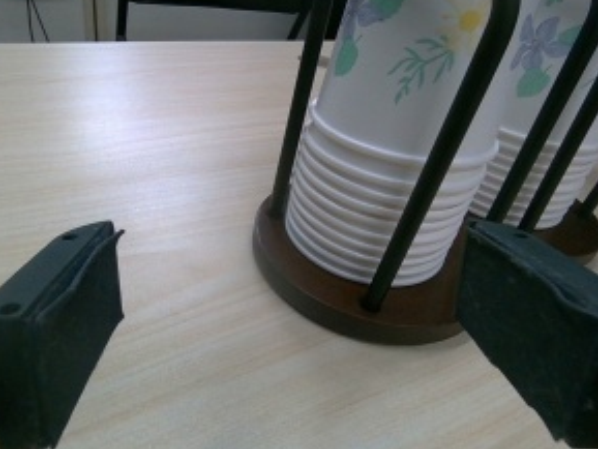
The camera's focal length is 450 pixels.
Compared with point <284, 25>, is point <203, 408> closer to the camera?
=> Yes
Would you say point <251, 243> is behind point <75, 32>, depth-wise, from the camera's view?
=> No
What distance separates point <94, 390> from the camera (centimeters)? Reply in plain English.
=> Depth: 13.5 centimeters.
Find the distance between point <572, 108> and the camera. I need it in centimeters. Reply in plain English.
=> 21.0 centimeters from the camera.
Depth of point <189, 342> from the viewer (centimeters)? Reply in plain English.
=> Its depth is about 15.8 centimeters.
